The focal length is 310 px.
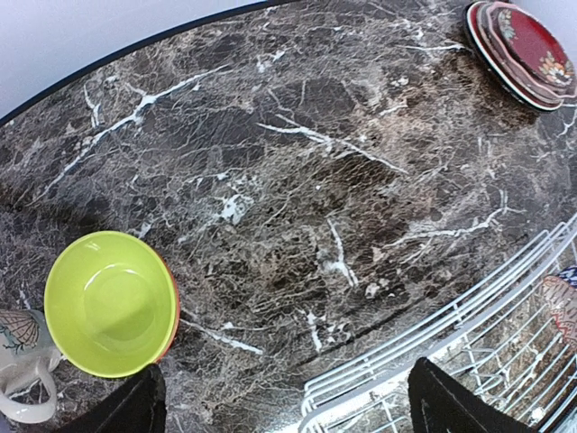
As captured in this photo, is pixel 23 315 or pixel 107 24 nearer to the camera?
pixel 23 315

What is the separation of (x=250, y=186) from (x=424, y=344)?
0.25 m

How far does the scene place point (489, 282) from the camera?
305 mm

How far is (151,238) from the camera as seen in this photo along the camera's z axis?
0.939 ft

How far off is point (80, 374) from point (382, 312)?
0.33 metres

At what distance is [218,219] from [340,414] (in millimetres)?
231

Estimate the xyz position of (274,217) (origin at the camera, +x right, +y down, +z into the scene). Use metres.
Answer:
(-0.006, 0.000, 0.299)

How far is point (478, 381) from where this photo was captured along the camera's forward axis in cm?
28.2

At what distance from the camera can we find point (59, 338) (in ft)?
0.60

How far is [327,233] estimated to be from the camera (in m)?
0.30

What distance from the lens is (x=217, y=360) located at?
0.27 m

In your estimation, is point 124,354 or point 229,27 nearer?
point 124,354

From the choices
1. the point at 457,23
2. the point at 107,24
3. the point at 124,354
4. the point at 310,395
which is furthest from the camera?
the point at 457,23

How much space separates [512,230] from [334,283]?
251mm

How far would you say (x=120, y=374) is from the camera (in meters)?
0.18

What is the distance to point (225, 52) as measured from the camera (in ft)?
1.08

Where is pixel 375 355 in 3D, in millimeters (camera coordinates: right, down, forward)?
(95, 139, 282)
